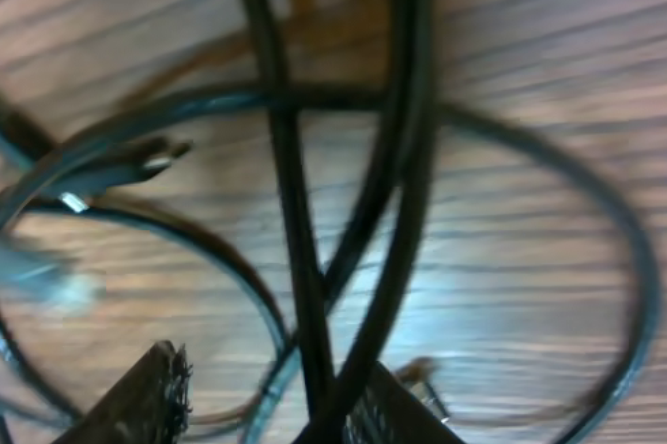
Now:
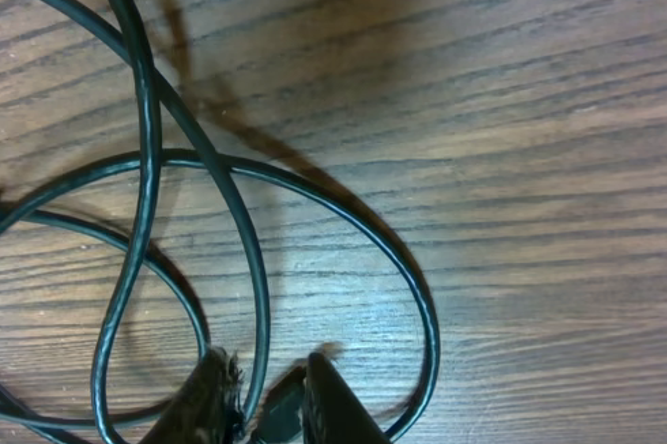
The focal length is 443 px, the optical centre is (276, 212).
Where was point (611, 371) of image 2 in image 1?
out of view
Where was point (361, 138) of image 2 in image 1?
[501, 91]
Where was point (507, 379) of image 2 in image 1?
[644, 399]
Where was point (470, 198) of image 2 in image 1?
[637, 171]
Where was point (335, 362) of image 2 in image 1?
[429, 372]
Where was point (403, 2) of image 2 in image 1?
out of view
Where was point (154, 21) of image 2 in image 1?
out of view
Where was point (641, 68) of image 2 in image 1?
out of view
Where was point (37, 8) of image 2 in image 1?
out of view
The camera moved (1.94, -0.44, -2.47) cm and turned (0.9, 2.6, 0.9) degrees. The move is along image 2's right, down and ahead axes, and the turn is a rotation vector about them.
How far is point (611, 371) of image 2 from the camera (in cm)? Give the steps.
Match in image 1: out of view, so can't triangulate
Depth by eye ≈ 14.6 cm
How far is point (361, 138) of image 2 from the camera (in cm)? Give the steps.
Match in image 1: (501, 91)
Lens distortion: small
Corrected for the turn = (501, 91) rotated by (-0.9, -2.6, -0.9) degrees = (474, 98)
Shift in x = 474 − 361 = 113 px
Pixels from centre = 474 − 276 = 198 px
Depth = (focal length × move right − pixels from centre × move ahead) / shift = (443 × 1.94 − 198 × (-2.47)) / 113 = (859.42 − (-489.06)) / 113 = 1348.48 / 113 = 11.9 cm
